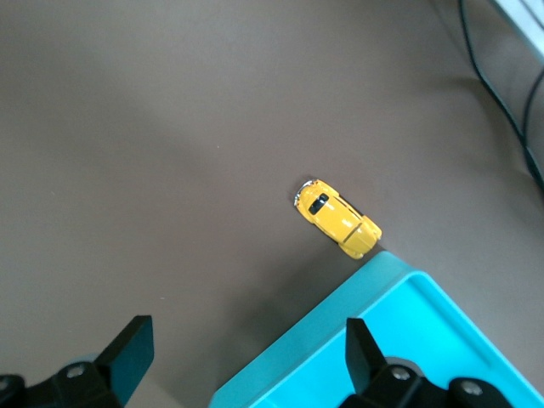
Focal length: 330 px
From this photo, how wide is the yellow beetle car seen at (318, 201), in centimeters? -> 4.2 cm
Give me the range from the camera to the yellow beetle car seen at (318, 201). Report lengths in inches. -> 14.4 in
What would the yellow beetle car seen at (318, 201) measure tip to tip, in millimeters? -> 108 mm
